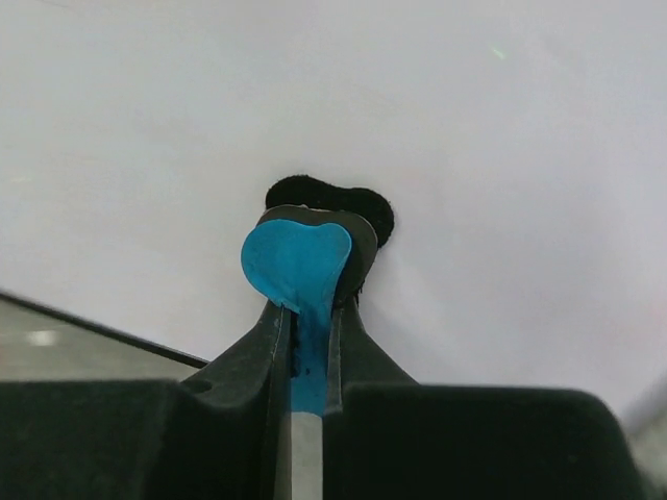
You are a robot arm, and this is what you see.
Does the camera see pixel (228, 363) at a greater distance than the blue eraser at (295, 258)?
A) Yes B) No
=> B
Does the camera see pixel (637, 184) at a greater distance than pixel (22, 115)?
A) Yes B) No
=> A
Can you tell how far pixel (55, 63) is from the camera?
A) 354 millimetres B) 230 millimetres
=> B
